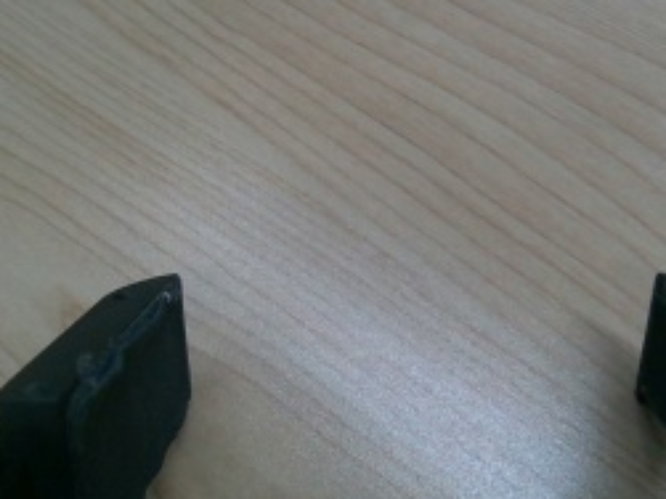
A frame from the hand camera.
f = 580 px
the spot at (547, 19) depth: 5.9 inches
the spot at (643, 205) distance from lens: 4.7 inches
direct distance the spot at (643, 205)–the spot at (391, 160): 2.2 inches
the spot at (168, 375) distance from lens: 3.3 inches
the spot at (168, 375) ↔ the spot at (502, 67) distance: 4.3 inches
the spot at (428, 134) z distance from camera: 5.2 inches
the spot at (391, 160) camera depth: 5.1 inches
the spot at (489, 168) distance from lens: 5.0 inches
